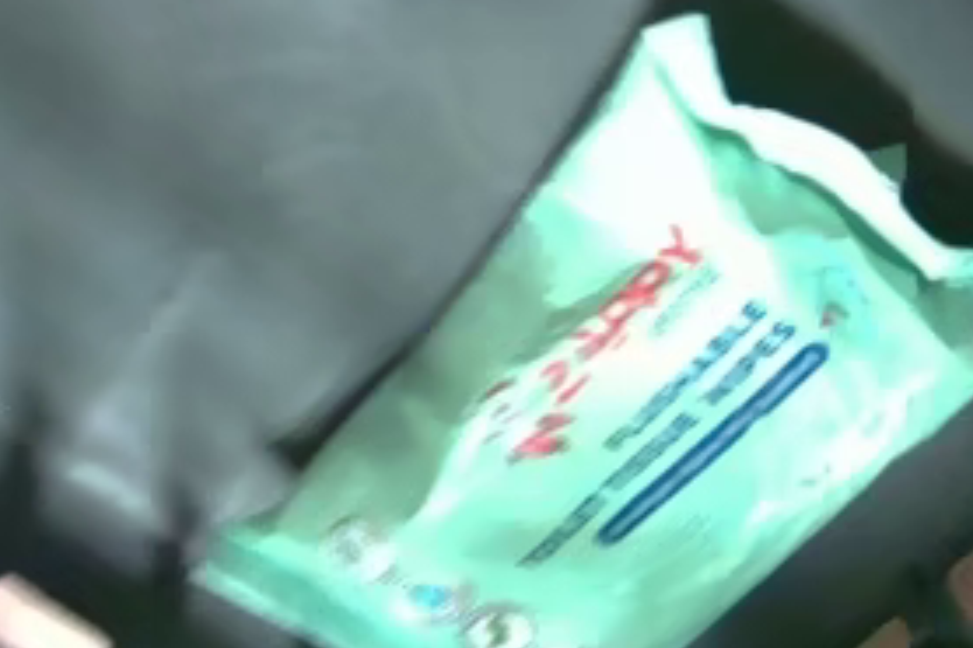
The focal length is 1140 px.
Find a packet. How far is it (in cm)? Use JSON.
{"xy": [712, 338], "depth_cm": 17.3}
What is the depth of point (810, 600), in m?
0.204
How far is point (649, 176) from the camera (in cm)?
17.2
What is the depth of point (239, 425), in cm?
21.6
